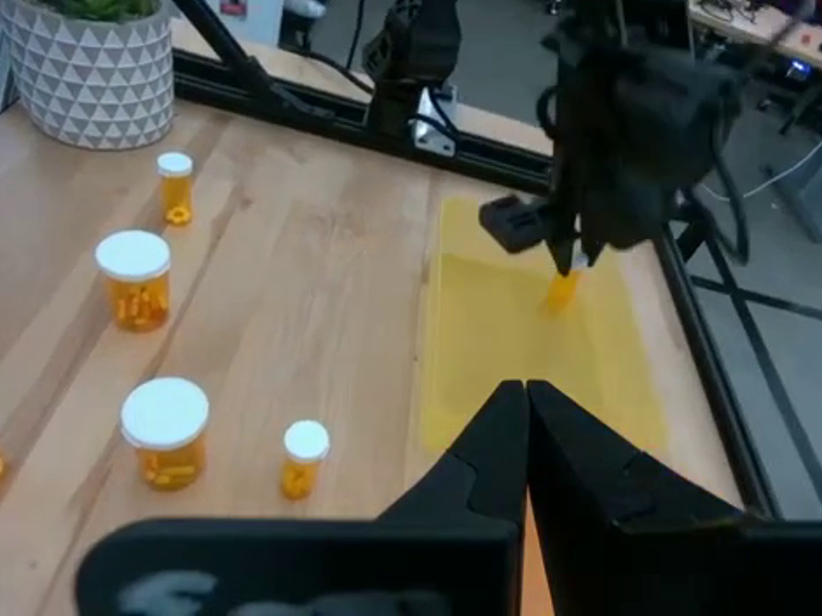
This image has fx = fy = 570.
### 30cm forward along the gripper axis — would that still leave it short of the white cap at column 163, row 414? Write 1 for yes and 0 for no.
0

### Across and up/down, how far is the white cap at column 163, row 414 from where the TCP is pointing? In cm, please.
It needs 18.3cm left and 11.4cm down.

